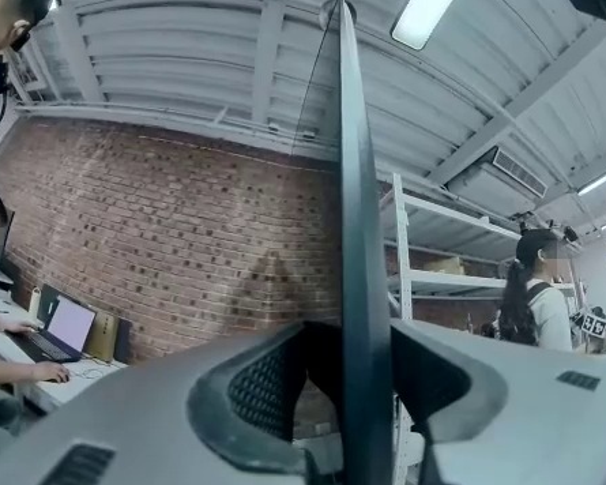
1. I want to know how far the spot at [503, 215] is from the spot at [289, 136]. Report lengths in m. A rough figure will do.
2.9
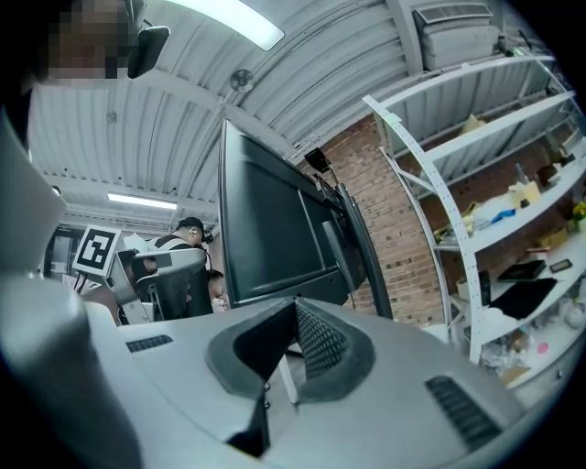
2. I want to know how far the spot at [349, 152] is from the spot at [370, 160]. Report lengths in m. A rough figure will do.
0.3
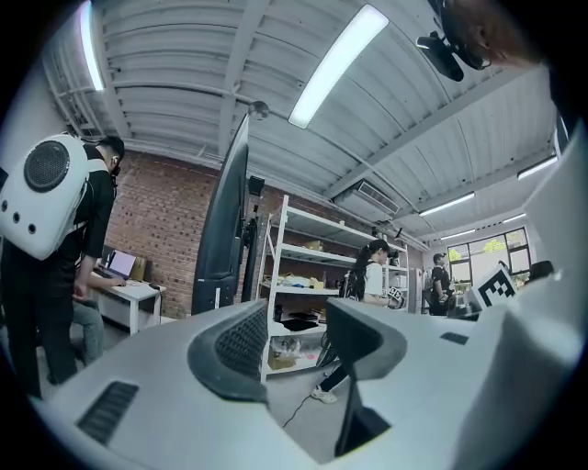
3. I want to know how far the spot at [401, 171] is from the white shelf rack at [306, 252]. Report lengths in m. A rough figure will do.
2.1
